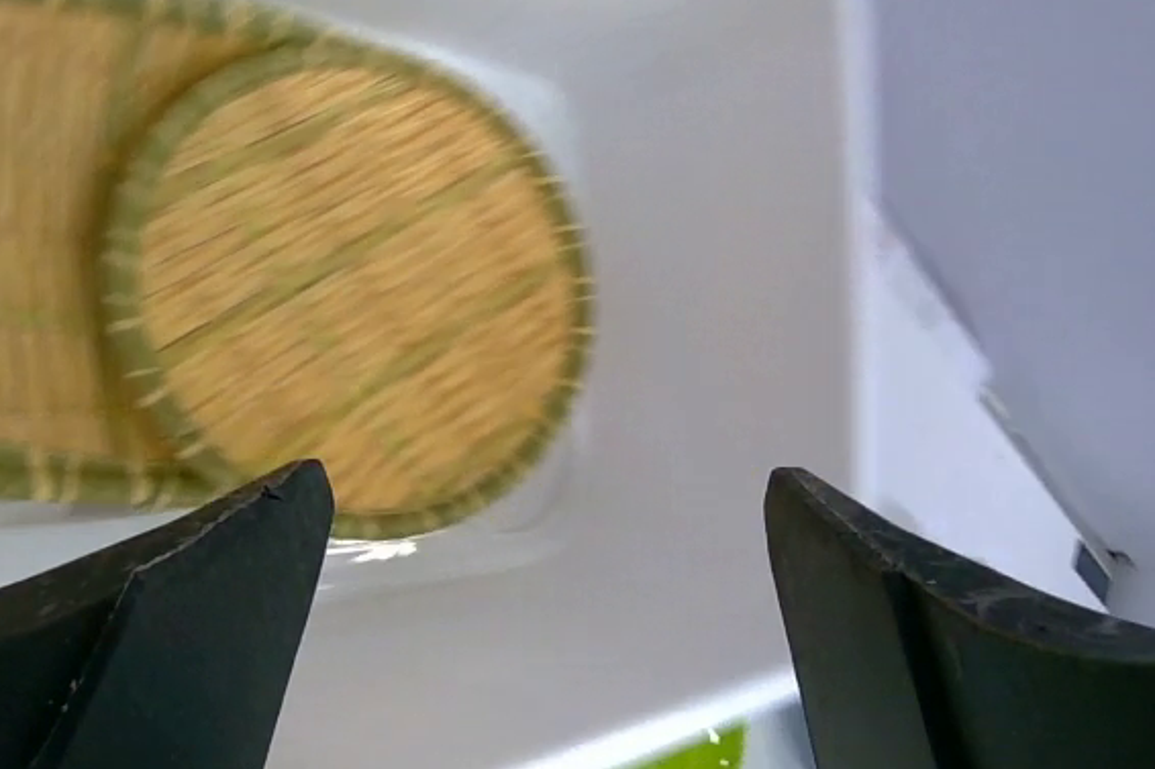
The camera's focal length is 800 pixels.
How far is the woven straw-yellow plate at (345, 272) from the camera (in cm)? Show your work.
Actual span ≈ 17.0 cm
Edge pixels: (117, 193), (580, 376)
Apparent span = √((580 − 117)² + (376 − 193)²) = 498 px
Distance from the camera = focal length × actual span ÷ apparent span = 800 × 17.0 ÷ 498 = 27.3 cm
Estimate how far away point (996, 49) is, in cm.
46.0
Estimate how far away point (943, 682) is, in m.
0.077
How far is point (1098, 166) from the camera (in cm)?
49.6
